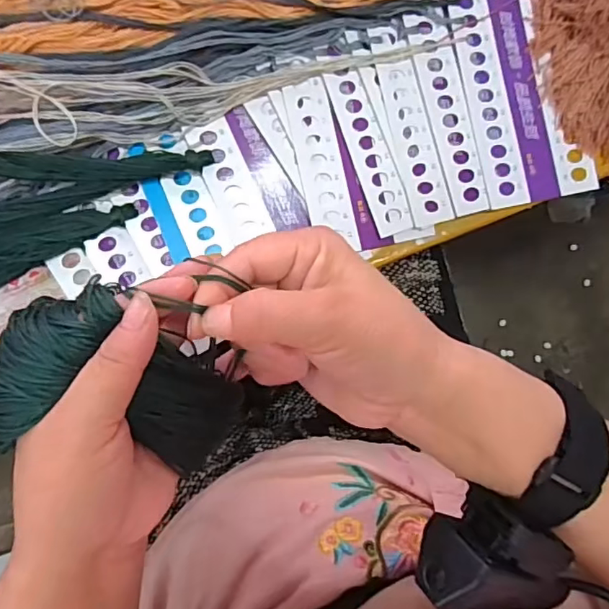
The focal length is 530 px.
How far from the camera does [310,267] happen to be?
0.706 feet

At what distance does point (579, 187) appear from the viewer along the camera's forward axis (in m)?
0.383

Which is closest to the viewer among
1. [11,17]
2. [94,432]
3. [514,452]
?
[94,432]

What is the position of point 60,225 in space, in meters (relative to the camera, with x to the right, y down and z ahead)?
(-0.160, -0.053, 0.338)

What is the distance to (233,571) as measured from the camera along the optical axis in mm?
325

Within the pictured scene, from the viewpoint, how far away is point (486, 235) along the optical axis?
968 mm

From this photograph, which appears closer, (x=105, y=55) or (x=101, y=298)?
(x=101, y=298)

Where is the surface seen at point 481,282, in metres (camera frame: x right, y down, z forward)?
(0.320, -0.047, 0.990)

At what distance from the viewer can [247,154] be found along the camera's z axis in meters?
0.356

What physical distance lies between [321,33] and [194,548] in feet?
1.133

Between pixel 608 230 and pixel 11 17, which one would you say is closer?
pixel 11 17

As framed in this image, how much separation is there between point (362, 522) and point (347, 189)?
21.0 cm

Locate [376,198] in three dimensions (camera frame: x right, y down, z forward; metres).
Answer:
(0.049, -0.075, 0.366)

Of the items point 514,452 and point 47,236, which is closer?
point 514,452

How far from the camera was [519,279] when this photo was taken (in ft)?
3.215

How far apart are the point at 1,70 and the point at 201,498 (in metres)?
0.313

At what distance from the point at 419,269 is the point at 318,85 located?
0.555 ft

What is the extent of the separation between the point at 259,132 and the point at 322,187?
57 mm

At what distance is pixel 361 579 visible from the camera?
0.998ft

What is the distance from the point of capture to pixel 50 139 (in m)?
0.324

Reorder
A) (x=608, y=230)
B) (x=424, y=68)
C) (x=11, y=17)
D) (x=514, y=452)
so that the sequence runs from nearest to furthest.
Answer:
1. (x=514, y=452)
2. (x=11, y=17)
3. (x=424, y=68)
4. (x=608, y=230)

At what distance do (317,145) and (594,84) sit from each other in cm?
19.3

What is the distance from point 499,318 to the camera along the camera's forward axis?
0.996m
